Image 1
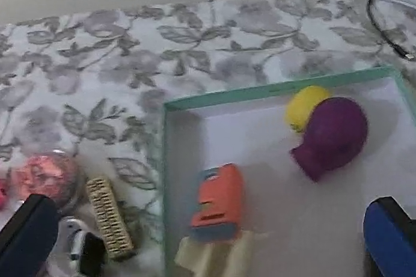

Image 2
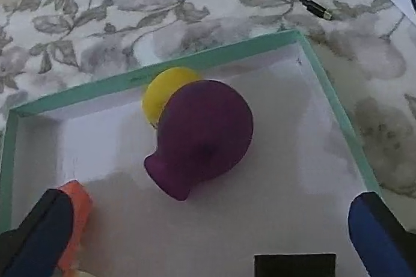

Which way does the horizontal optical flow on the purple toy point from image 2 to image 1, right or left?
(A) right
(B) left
(A)
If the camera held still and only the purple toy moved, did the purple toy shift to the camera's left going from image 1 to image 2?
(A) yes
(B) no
(A)
